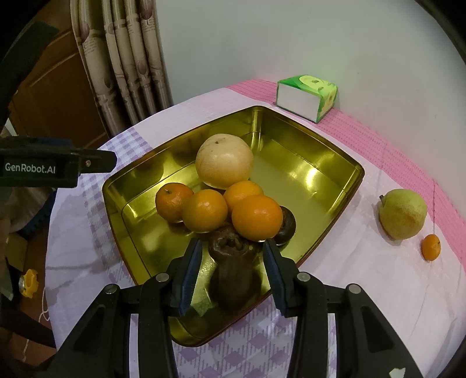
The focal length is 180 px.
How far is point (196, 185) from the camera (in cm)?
20.9
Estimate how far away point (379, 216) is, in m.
0.178
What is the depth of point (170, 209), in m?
0.153
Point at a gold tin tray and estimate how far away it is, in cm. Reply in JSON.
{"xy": [300, 169], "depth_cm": 22.3}
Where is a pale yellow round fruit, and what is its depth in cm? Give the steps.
Pixel: (224, 159)
Opposite edges: (196, 157), (252, 165)
Span in pixels = sqrt((252 - 196)**2 + (165 - 157)**2) = 57 px
True span ~ 5.9 cm
Depth = focal length * true span / span in pixels = 180 * 5.9 / 57 = 18.6 cm
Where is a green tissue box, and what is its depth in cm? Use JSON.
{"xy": [308, 96], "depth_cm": 27.3}
